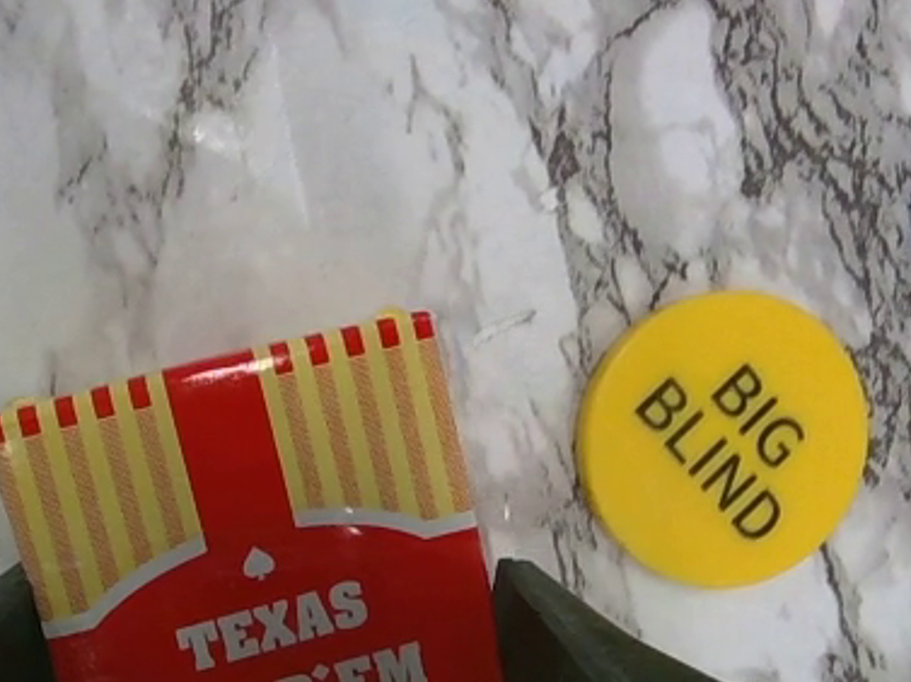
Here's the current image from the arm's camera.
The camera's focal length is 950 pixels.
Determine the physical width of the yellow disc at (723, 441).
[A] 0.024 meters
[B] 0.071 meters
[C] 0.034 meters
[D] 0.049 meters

D

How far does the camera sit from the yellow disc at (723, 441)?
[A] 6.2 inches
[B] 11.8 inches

A

